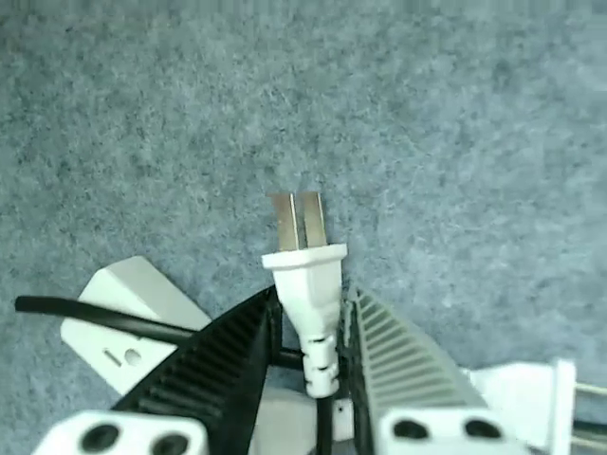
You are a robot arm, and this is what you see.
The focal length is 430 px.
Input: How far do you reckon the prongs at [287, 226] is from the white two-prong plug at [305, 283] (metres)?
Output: 0.017 m
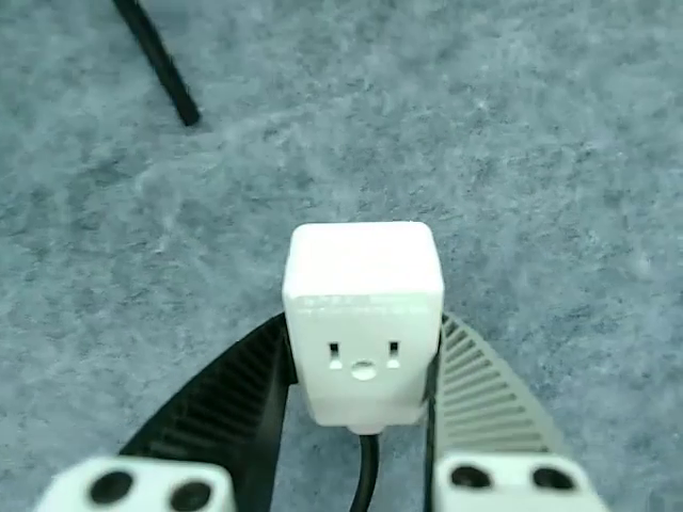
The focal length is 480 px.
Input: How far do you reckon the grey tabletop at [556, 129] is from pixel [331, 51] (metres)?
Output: 0.065 m
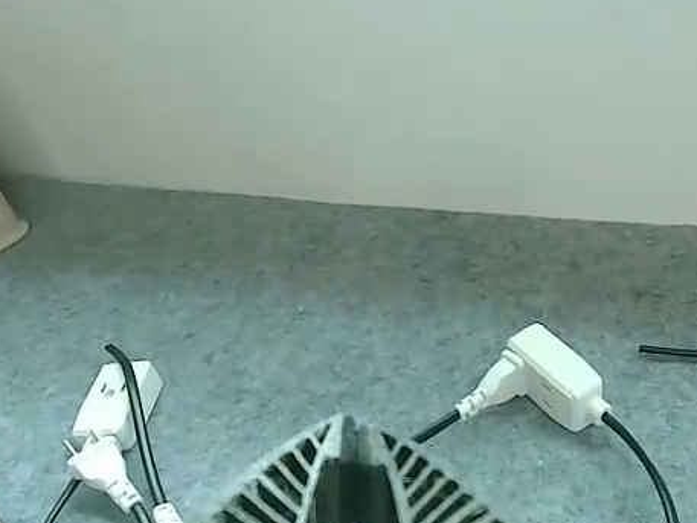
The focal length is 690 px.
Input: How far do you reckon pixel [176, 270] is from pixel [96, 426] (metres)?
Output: 0.159 m
